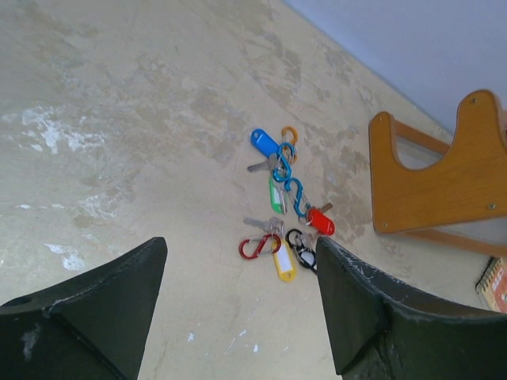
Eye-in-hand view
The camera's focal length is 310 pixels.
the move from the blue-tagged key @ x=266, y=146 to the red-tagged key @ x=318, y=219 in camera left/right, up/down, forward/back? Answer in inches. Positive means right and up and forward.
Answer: (+3, -4, +1)
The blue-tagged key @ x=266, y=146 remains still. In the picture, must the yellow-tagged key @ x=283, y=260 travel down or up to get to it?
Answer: up
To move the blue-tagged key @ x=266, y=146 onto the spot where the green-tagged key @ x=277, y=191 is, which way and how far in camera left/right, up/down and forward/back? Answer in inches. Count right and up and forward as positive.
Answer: (+1, -2, +0)
